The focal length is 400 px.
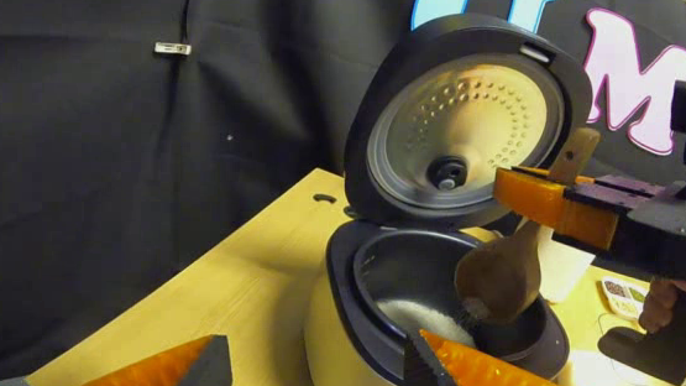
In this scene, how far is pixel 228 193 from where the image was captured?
103.8cm

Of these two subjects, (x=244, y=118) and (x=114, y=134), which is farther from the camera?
(x=244, y=118)

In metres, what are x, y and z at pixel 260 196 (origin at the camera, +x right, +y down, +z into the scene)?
(-0.221, 0.012, 1.042)

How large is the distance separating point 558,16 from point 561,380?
0.830 m

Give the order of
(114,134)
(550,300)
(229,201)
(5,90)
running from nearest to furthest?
(5,90) → (550,300) → (114,134) → (229,201)

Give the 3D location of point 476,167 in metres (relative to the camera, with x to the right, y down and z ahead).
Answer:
(0.146, -0.029, 0.414)

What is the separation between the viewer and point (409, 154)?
39.2 cm

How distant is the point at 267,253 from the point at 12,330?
2.179 ft

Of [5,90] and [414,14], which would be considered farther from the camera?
[414,14]

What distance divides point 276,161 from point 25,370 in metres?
0.927

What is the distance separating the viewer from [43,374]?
26.1 centimetres

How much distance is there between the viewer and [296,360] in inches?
15.88

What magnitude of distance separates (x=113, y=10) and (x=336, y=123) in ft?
1.901

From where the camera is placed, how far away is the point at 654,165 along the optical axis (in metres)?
0.788

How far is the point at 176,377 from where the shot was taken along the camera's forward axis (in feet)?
0.355

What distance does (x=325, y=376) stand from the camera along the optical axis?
0.315m

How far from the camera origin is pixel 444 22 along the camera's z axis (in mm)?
283

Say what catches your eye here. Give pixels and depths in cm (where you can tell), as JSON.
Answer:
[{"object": "open rice cooker", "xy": [393, 325], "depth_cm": 28.4}, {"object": "wooden spoon", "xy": [504, 270]}]
